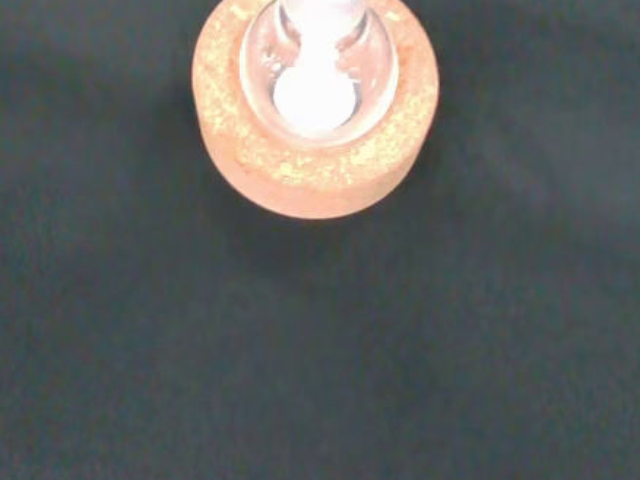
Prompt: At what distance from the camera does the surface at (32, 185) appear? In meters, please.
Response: 0.300

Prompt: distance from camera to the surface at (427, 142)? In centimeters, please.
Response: 31.5

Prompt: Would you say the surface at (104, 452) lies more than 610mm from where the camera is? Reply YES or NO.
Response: NO

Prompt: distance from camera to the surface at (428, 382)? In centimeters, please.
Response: 29.1

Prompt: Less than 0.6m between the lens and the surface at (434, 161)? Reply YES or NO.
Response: YES

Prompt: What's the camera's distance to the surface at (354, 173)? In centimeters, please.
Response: 28.2

